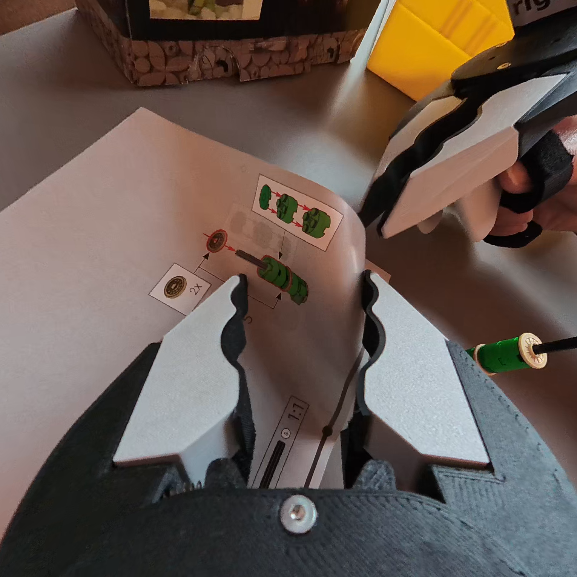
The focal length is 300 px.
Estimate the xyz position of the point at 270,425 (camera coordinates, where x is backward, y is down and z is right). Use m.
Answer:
(-0.137, 0.063, -0.008)

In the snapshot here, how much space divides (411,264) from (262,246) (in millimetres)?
114

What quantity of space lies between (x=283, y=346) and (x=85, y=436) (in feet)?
0.305

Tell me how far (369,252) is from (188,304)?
0.383 ft

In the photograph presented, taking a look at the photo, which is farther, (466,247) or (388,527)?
(466,247)

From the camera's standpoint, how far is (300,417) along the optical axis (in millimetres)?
142

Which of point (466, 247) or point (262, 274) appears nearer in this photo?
point (262, 274)

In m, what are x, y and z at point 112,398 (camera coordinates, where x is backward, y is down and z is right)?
(-0.077, 0.028, -0.043)

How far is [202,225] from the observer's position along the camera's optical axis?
0.540ft

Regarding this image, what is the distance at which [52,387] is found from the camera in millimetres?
116

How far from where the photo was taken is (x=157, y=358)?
8.8cm

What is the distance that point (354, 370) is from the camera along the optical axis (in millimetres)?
141

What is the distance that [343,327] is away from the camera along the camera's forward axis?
5.32 inches

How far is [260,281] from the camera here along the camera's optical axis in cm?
15.3

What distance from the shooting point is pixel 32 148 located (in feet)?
0.496

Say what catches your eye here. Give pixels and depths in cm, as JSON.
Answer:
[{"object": "instruction booklet", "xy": [63, 292], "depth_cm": 13.1}, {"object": "black axle", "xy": [565, 344], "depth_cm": 12.7}, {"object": "desk", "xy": [455, 292], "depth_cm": 21.1}, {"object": "lego box", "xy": [219, 10], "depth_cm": 17.2}, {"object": "curled page", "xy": [321, 253], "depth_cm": 13.3}]

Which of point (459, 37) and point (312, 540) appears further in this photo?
point (459, 37)
